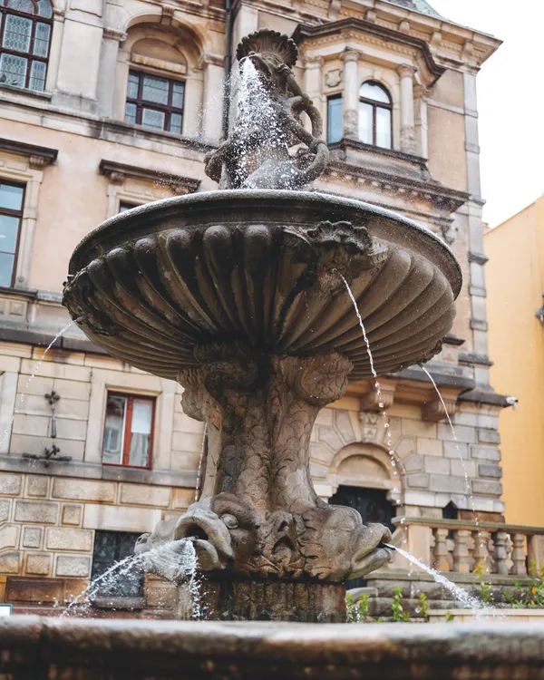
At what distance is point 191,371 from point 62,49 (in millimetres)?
10944

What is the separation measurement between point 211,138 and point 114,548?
7.67m

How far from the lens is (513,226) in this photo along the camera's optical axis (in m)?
22.2

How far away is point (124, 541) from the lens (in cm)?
1259

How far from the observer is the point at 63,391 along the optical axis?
1274 centimetres

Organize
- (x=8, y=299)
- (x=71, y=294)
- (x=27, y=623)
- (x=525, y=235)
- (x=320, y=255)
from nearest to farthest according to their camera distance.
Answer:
(x=27, y=623)
(x=320, y=255)
(x=71, y=294)
(x=8, y=299)
(x=525, y=235)

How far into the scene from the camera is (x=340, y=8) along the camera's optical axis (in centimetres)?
1702

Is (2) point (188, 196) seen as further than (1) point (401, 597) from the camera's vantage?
No

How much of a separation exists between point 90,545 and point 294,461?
26.5 ft

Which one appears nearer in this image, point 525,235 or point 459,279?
point 459,279

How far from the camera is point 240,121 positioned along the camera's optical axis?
607cm

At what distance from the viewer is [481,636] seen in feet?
5.23

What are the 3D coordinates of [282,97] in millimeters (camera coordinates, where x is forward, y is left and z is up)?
(6273, -80, 1853)

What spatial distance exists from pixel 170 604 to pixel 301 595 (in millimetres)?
8014

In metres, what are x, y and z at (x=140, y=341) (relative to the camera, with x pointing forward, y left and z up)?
(5.50, 0.88, -0.01)

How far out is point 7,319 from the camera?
12.7 meters

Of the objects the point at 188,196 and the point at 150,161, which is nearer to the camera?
the point at 188,196

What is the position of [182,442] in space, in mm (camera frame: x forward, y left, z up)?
(13336, 1450, -1657)

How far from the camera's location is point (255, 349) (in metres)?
5.09

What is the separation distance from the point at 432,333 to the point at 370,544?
1555 millimetres

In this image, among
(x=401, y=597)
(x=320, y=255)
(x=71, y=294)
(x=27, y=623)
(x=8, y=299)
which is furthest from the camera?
(x=8, y=299)

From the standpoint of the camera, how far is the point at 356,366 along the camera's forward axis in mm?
5906

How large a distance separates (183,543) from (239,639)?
2.74 metres
